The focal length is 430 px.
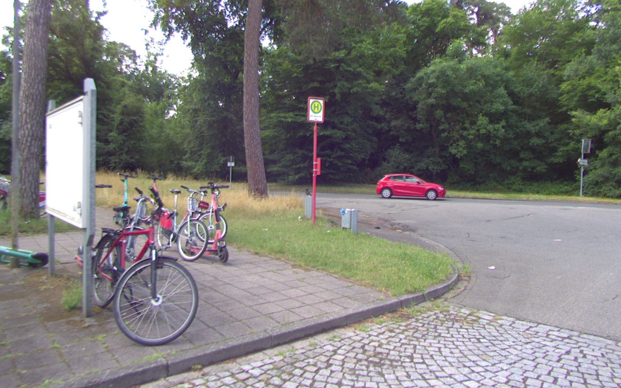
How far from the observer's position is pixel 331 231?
10.1 meters

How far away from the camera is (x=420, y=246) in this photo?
8789 millimetres

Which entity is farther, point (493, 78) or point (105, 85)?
point (105, 85)

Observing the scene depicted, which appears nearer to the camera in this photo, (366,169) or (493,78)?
(493,78)

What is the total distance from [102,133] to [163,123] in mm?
7609

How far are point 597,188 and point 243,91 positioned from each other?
30.5 metres

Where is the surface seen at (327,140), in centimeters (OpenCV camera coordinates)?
(123, -385, 3209)

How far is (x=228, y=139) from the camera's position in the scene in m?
39.0

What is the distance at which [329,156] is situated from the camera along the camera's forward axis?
111 feet

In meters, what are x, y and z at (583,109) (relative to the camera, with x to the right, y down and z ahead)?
(20.44, -6.14, 32.97)

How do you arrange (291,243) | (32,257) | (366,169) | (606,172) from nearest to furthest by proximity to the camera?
(32,257) → (291,243) → (606,172) → (366,169)

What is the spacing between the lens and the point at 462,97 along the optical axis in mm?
36651

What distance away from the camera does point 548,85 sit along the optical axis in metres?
37.4

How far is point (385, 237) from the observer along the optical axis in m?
9.76

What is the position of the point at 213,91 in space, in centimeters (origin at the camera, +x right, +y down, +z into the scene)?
(-855, -870, 3700)

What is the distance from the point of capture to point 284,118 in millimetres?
30785

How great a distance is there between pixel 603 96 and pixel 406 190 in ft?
63.2

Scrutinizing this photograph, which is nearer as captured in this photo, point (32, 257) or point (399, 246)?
point (32, 257)

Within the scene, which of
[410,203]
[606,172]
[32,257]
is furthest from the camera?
[606,172]

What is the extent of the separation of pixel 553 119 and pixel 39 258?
1884 inches

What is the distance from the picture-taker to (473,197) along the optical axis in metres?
26.8

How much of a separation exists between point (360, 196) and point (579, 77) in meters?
21.3

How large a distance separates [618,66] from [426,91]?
13.9m
